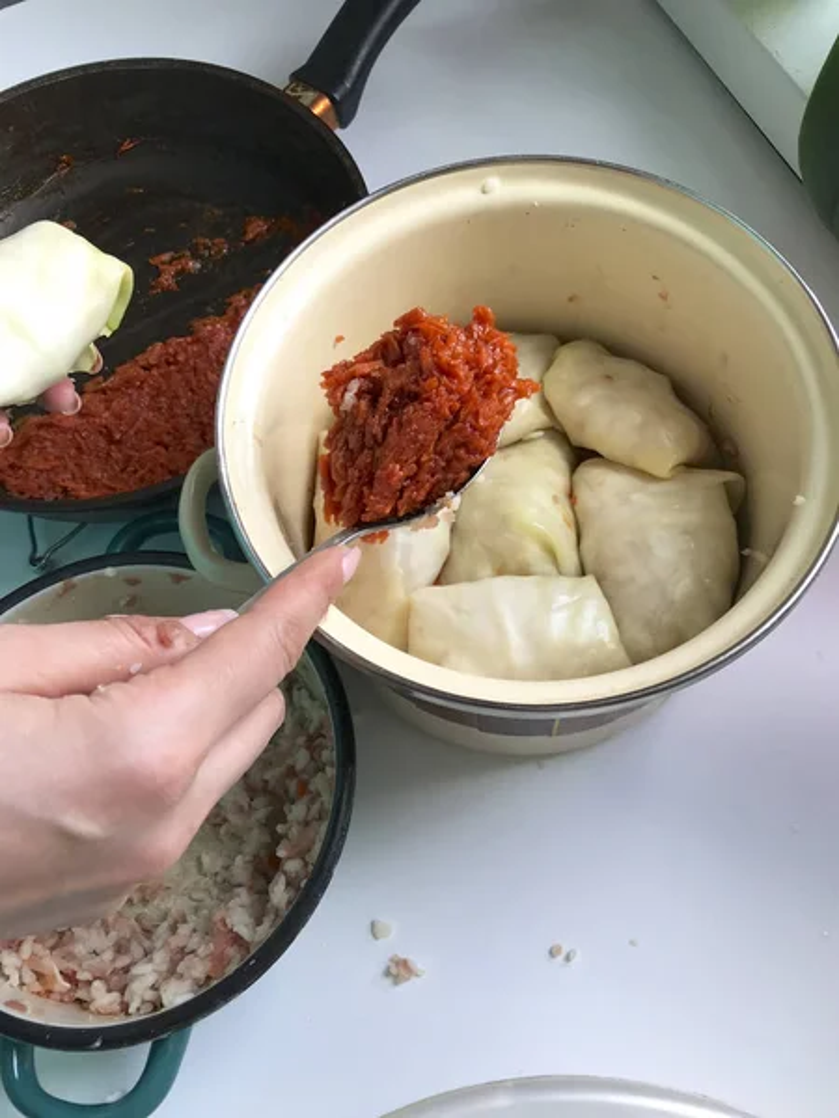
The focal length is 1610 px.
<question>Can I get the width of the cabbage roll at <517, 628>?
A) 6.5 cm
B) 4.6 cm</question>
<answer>B</answer>
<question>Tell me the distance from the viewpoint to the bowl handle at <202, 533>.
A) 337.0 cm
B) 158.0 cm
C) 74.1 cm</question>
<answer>C</answer>
